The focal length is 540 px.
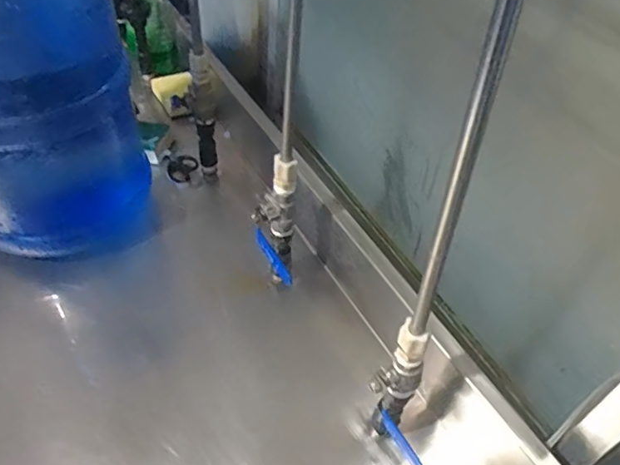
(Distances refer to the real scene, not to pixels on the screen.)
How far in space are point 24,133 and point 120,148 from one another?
0.140 meters

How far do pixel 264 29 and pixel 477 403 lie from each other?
0.724 meters

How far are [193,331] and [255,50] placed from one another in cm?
55.8

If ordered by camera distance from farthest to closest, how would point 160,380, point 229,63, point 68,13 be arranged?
1. point 229,63
2. point 160,380
3. point 68,13

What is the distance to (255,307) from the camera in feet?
2.341

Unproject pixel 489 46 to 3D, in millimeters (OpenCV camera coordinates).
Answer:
(87, -90, 265)

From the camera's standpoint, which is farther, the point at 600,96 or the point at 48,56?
the point at 600,96

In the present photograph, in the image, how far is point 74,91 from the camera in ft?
1.981

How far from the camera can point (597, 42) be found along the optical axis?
25.48 inches

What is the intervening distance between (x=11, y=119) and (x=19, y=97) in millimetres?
26

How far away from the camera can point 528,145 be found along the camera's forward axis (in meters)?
0.755

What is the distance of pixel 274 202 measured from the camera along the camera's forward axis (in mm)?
630

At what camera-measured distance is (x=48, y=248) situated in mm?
698

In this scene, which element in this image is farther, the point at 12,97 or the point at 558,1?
the point at 558,1

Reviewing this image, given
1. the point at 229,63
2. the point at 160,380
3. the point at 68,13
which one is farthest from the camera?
the point at 229,63

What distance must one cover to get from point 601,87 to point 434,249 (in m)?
0.434

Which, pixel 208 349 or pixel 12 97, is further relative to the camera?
pixel 208 349

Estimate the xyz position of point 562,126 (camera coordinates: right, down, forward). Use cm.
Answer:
(33.1, -13.8, 71.0)

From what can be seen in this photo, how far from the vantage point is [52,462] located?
1.820 feet

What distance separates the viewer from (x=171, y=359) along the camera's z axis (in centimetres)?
67.2

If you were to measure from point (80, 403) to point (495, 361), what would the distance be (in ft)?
1.620

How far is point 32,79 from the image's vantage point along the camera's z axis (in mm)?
569

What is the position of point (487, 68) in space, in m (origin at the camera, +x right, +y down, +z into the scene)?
(0.089, -0.082, 0.273)
